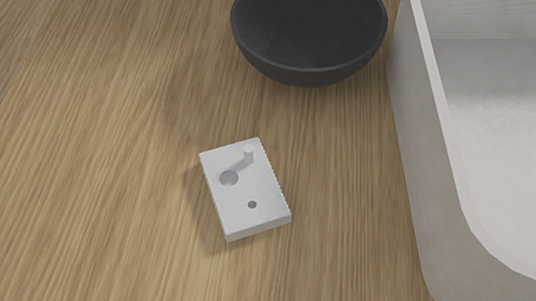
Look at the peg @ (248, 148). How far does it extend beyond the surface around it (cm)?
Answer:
1.3 cm
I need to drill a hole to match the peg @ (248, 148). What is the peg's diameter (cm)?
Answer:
0.7 cm
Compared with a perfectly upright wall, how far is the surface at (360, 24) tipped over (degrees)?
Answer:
34 deg
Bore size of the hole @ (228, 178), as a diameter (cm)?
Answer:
1.2 cm
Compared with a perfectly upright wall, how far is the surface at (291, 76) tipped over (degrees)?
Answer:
11 deg
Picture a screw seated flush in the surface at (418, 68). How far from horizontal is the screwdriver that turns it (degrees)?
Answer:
0 deg
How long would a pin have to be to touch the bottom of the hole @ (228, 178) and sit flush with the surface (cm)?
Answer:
0.4 cm
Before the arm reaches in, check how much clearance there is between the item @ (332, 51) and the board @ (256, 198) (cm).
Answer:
4.2 cm
